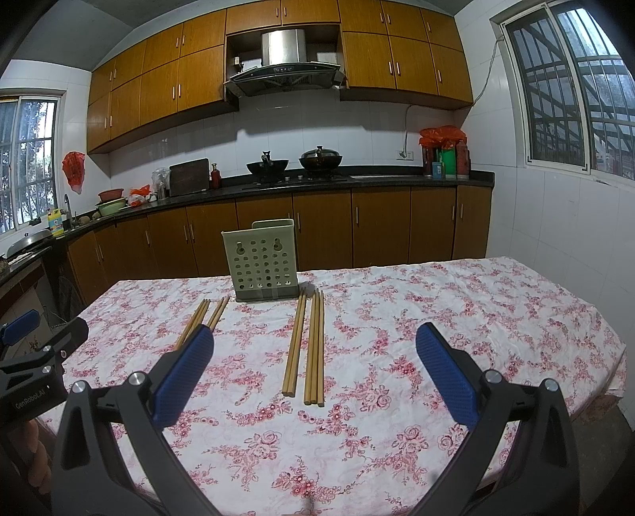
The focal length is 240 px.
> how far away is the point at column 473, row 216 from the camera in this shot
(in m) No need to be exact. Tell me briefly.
I'd say 1.6 metres.
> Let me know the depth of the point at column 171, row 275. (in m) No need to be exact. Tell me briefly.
About 1.7 metres from the camera.
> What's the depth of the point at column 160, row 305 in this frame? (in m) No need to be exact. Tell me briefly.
I'd estimate 0.5 metres.
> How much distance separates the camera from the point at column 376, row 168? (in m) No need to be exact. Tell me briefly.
Looks like 2.0 metres.
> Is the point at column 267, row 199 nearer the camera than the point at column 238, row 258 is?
No
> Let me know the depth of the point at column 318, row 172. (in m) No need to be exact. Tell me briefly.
Maybe 1.7 metres.
